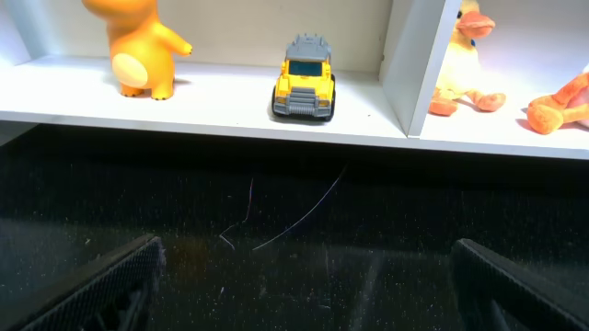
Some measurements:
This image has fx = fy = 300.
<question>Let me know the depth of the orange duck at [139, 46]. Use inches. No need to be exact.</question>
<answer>12</answer>
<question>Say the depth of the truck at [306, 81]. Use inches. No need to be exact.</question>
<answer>11</answer>
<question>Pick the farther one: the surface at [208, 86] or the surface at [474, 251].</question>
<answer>surface at [208, 86]</answer>
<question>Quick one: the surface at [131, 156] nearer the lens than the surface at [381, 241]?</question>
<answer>No.</answer>
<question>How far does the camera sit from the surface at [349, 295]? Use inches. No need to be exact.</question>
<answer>10</answer>
